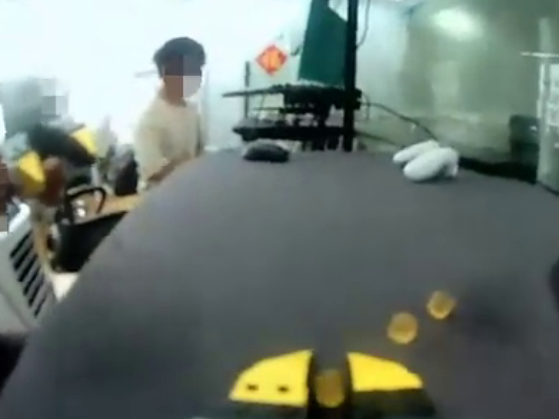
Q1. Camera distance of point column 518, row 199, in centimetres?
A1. 35.4 centimetres

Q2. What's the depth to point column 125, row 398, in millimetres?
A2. 101 millimetres

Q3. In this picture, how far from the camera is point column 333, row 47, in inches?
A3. 31.4 inches

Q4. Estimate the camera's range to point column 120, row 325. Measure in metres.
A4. 0.148 metres

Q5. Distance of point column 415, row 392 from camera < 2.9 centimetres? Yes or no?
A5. no

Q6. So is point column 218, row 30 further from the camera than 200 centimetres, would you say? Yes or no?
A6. yes

